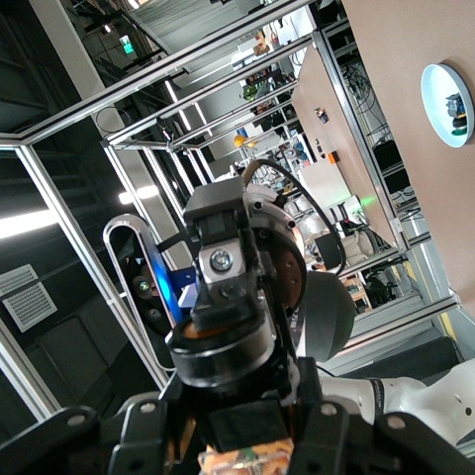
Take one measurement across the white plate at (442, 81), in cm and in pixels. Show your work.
Real size ≈ 17.7 cm
Edge pixels: (435, 64), (462, 146)
Apparent size = √((462 − 435)² + (146 − 64)²) = 86 px
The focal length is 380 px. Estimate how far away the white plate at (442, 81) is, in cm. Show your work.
Depth = focal length × real size ÷ apparent size = 380 × 17.7 ÷ 86 = 78.2 cm
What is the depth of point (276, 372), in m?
0.133
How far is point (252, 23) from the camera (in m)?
1.232
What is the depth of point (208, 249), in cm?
14.8
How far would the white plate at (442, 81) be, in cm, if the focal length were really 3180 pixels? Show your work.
Depth = focal length × real size ÷ apparent size = 3180 × 17.7 ÷ 86 = 654.5 cm
